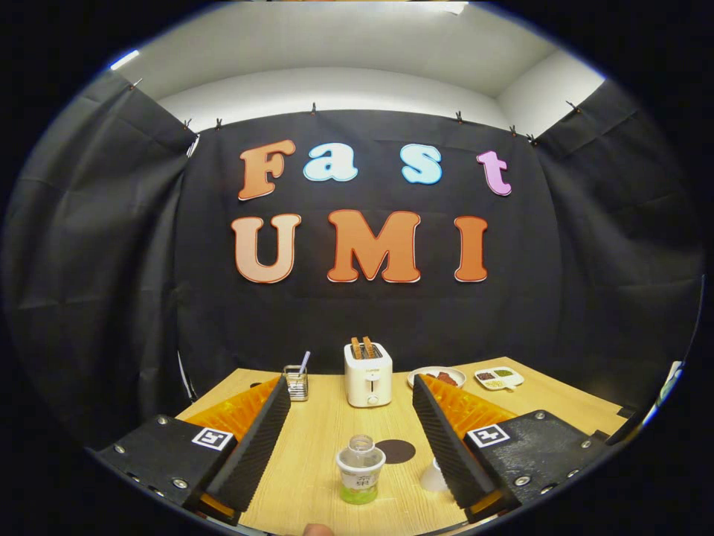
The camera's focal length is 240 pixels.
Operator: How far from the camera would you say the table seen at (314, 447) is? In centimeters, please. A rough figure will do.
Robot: about 36cm
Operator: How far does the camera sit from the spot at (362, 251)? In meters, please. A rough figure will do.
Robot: about 0.87m
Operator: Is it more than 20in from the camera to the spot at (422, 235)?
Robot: yes
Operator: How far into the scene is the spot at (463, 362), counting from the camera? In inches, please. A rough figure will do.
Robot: about 34in
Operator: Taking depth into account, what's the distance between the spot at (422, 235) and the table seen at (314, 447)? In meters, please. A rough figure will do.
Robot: about 0.84m
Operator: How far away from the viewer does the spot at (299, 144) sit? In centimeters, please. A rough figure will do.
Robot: about 92cm
